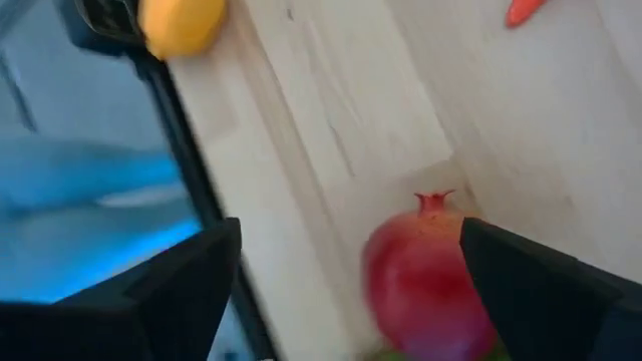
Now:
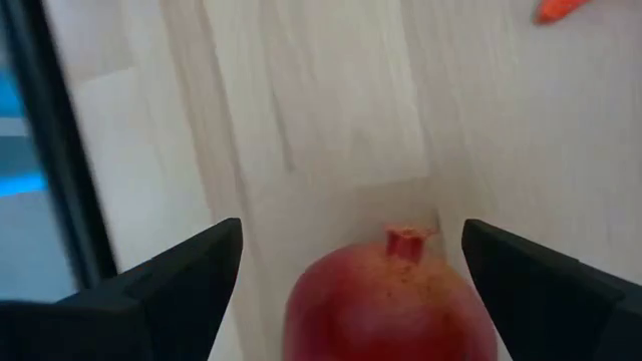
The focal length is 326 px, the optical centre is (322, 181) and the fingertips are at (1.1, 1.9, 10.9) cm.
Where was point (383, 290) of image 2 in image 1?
[418, 233]
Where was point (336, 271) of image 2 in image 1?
[388, 229]
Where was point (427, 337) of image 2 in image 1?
[451, 253]
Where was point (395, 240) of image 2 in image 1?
[423, 200]
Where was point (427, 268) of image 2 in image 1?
[451, 215]
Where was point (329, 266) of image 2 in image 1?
[384, 227]
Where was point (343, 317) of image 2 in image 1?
[393, 255]
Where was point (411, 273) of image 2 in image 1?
[436, 218]
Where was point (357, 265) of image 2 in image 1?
[401, 220]
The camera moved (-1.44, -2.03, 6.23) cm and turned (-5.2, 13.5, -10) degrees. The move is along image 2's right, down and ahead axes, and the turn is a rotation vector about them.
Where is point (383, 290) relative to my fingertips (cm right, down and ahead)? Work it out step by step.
In image 1: (418, 233)
Lens distortion: small
With the camera's turn undone = (418, 233) rotated by (5.2, -13.5, 10) degrees = (331, 210)
Parallax in y = 210 - 290 = -80 px
Pixels from centre = 210 - 181 = 29 px
Depth = (focal length * move down - pixels from centre * move ahead) / parallax = (326 * (-2.03) - 29 * 6.23) / (-80) = (-661.78 - 180.67) / (-80) = -842.45 / (-80) = 10.5 cm
Right of the camera = (x - centre x) * depth / focal length = (383 - 322) * 10.5 / 326 = 2.0 cm
Down from the camera = (y - centre y) * depth / focal length = (290 - 181) * 10.5 / 326 = 3.5 cm
From the fingertips = (right, down, depth) - fingertips = (2.0, 3.5, 10.5) - (1.1, 1.9, 10.9) = (0.9, 1.6, -0.4) cm
Between the fingers? maybe
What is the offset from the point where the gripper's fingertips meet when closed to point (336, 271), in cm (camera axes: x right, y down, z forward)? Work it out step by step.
In image 1: (388, 229)
Lens distortion: small
With the camera's turn undone = (388, 229) rotated by (5.2, -13.5, 10) degrees = (304, 202)
Parallax in y = 202 - 271 = -69 px
Pixels from centre = 202 - 181 = 21 px
Depth = (focal length * move down - pixels from centre * move ahead) / parallax = (326 * (-2.03) - 21 * 6.23) / (-69) = (-661.78 - 130.83) / (-69) = -792.61 / (-69) = 11.5 cm
Right of the camera = (x - centre x) * depth / focal length = (336 - 322) * 11.5 / 326 = 0.5 cm
Down from the camera = (y - centre y) * depth / focal length = (271 - 181) * 11.5 / 326 = 3.2 cm
From the fingertips = (right, down, depth) - fingertips = (0.5, 3.2, 11.5) - (1.1, 1.9, 10.9) = (-0.6, 1.3, 0.6) cm
Between the fingers? maybe
